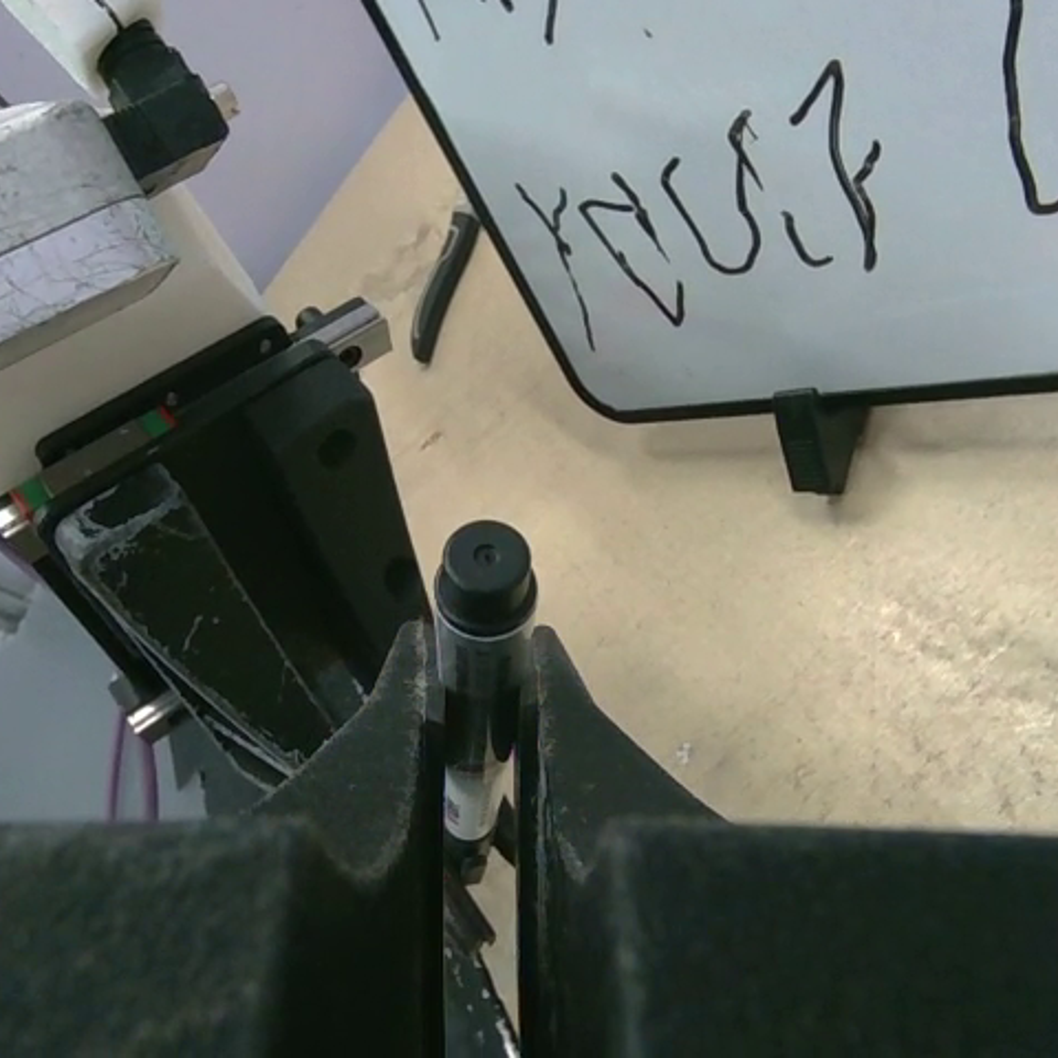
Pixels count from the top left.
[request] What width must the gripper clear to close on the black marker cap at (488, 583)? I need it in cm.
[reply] Around 1.1 cm across.
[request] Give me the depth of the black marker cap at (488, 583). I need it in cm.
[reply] Its depth is about 10.4 cm.
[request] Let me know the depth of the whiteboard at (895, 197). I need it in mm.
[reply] The whiteboard at (895, 197) sits about 224 mm away.
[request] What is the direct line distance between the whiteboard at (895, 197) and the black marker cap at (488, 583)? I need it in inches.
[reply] Close to 6.9 in.
